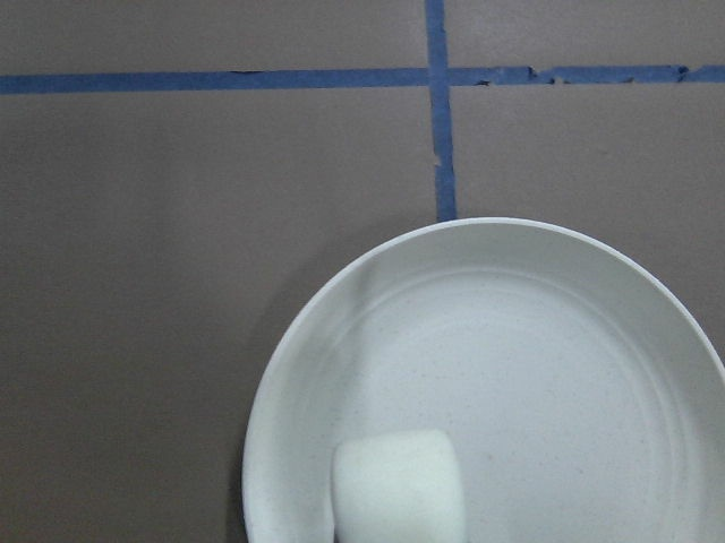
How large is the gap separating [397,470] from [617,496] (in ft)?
0.405

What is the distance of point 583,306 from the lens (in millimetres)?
238

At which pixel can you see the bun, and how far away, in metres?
(398,489), 0.163 metres

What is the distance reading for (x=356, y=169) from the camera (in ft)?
0.844

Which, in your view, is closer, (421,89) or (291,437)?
(291,437)

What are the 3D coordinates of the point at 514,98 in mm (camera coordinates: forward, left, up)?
(267, -77, 89)

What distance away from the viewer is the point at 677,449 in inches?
8.97

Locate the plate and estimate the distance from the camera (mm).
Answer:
(544, 361), 239 mm

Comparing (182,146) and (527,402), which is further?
(182,146)

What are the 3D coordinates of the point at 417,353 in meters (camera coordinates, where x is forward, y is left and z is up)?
(0.237, -0.025, -0.036)

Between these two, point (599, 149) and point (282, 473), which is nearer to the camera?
point (282, 473)

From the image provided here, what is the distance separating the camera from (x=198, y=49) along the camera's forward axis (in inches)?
10.43

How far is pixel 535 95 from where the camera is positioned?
0.878 feet

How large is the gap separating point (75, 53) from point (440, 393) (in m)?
0.243

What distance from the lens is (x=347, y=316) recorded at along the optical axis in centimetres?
22.7

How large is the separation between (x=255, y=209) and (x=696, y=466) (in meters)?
0.227

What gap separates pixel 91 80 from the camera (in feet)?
0.850

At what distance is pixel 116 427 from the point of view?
0.234 metres

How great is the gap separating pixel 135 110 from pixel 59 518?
7.49 inches
